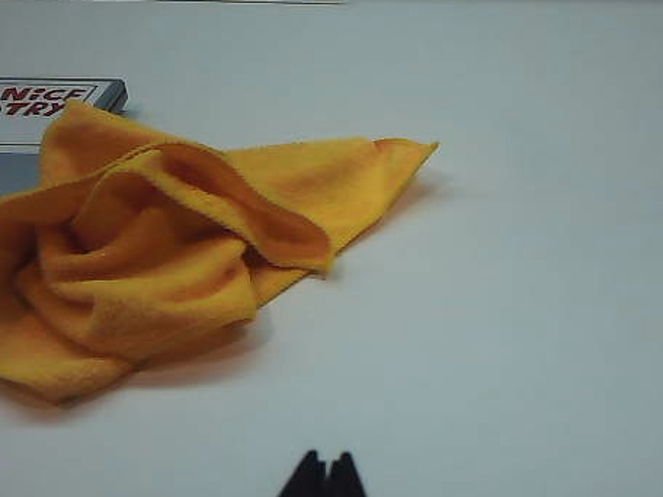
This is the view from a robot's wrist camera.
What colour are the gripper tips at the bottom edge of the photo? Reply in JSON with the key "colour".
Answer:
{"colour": "black"}
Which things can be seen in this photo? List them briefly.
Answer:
A cloth, a flat object with lettering, a white surface, dark gripper tips
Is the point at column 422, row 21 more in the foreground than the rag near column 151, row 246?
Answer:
No
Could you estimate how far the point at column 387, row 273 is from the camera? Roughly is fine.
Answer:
Approximately 311 mm
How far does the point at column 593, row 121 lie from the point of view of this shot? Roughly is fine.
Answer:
Approximately 416 mm
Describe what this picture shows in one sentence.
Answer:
A crumpled orange-yellow cloth lies on a white surface, partly covering a flat grey and white object with red lettering, with black gripper tips at the bottom edge.
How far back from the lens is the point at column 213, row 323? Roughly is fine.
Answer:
Approximately 278 mm
